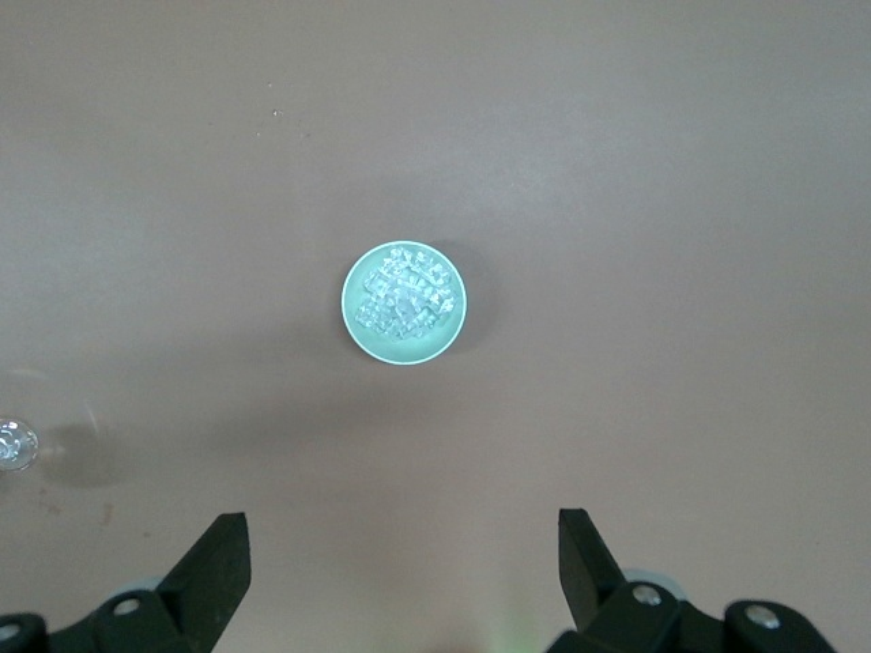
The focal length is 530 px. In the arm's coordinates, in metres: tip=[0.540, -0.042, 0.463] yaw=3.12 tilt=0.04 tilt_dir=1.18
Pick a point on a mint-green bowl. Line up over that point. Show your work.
Mint-green bowl: at (415, 350)
Where the gripper would land: (430, 322)
Offset right in the image ≈ -0.017 m
Offset up in the image ≈ -0.030 m
Image right, in the arm's axes = (cos(yaw), sin(yaw)) = (cos(3.12), sin(3.12)) = (-1.000, 0.022)
Image up, in the arm's axes = (-sin(yaw), cos(yaw)) = (-0.022, -1.000)
Move = offset right × image right + offset up × image up = -0.017 × (-1.000, 0.022) + (-0.030) × (-0.022, -1.000) = (0.018, 0.030) m
Target = tip + move = (0.540, -0.042) + (0.018, 0.030) = (0.558, -0.012) m
Length of the move = √(0.018² + 0.030²) = 0.035 m
Already lined up (within 0.02 m)? 0.035 ≥ 0.02, so no
